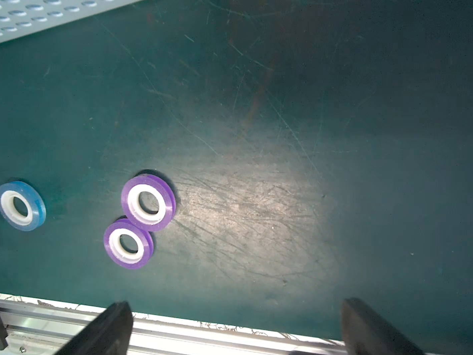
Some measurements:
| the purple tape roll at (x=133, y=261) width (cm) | 5.4 |
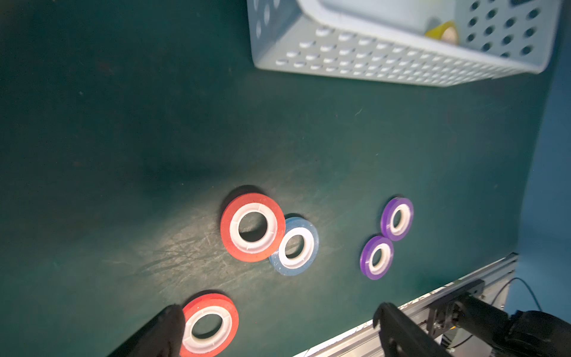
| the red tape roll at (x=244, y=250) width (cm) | 5.5 |
